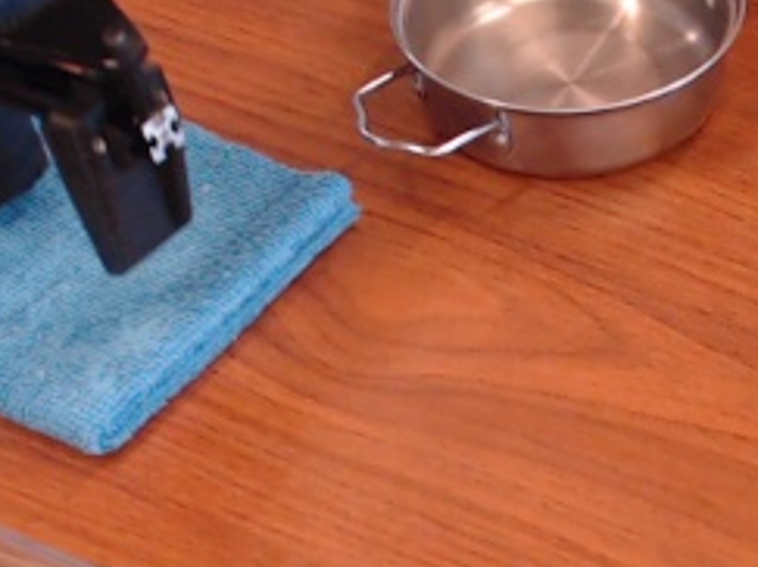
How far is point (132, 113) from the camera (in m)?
0.439
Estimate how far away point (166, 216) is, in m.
0.478
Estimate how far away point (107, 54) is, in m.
0.425
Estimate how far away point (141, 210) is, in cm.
47.0
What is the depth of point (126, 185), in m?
0.463
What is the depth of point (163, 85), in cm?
45.1
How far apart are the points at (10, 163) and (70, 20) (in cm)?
8.2
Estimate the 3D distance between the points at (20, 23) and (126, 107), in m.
0.032
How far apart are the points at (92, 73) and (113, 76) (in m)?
0.011
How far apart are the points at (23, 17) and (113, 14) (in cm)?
2.3
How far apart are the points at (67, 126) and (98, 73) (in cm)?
1.5
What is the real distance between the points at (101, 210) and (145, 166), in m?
0.019
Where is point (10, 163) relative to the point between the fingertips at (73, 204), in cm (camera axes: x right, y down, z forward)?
-2.1, -1.2, 1.3
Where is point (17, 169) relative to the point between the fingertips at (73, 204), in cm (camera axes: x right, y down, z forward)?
-2.0, -1.0, 1.5
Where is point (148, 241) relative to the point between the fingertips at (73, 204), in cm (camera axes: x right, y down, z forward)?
2.4, 1.1, -1.8
